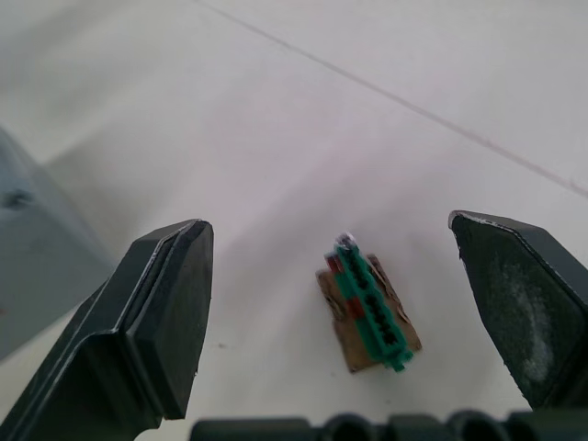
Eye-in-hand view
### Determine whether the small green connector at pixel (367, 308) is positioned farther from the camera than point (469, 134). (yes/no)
No

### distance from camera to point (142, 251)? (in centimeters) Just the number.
6.9

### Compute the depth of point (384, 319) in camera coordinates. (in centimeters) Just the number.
13.0

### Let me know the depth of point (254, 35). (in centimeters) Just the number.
26.4

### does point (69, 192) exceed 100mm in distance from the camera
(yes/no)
Yes

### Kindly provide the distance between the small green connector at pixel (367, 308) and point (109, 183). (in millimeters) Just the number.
153

